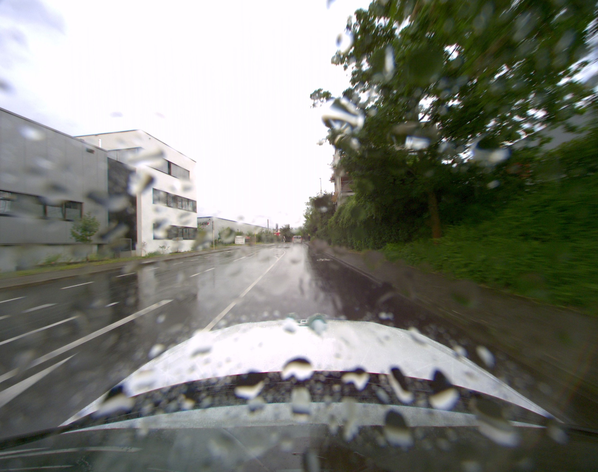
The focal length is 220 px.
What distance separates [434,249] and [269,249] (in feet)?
65.2

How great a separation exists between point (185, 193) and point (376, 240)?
25.3 meters

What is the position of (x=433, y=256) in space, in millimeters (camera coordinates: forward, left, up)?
(7887, -4585, -753)

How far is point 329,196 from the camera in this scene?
119ft

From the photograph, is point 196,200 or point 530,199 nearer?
point 530,199

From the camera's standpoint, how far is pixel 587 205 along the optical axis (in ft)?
16.2

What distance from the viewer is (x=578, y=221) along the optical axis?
4894 mm

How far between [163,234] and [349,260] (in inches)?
879

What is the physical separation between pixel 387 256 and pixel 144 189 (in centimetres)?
2361

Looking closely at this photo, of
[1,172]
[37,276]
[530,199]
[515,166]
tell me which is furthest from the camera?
[1,172]

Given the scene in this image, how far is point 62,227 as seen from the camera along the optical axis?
14781 millimetres

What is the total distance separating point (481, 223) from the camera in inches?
303

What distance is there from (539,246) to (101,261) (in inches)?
807

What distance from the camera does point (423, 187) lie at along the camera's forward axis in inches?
296

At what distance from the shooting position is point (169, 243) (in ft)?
83.6

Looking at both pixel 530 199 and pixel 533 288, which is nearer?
pixel 533 288

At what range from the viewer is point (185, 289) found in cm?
2796

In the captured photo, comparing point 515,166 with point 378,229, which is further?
point 378,229

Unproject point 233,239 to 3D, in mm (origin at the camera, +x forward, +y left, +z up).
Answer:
(45114, 14129, -882)

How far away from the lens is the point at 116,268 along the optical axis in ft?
37.1

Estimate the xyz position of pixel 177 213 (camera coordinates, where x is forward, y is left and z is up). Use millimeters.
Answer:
(27122, 15181, 2521)

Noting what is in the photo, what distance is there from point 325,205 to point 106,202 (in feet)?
81.7

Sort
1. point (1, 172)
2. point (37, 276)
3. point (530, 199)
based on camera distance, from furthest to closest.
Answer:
point (1, 172) → point (37, 276) → point (530, 199)
